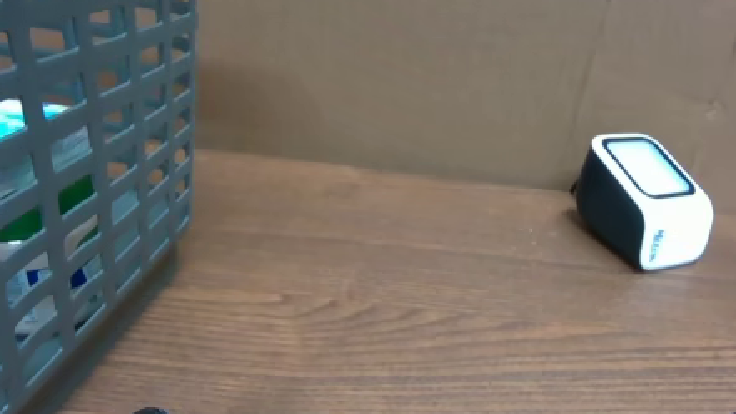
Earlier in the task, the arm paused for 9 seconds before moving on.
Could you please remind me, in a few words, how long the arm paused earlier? 9 seconds
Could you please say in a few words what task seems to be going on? Possibly scanning packaged goods
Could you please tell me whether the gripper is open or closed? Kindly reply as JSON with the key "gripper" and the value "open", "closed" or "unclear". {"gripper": "unclear"}
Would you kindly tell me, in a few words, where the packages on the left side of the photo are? Inside the grey basket
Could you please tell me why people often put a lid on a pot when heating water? A lid keeps the heat in, so the water boils faster.
How wide does the scanner at (648, 199) measure, in centimeters? 10
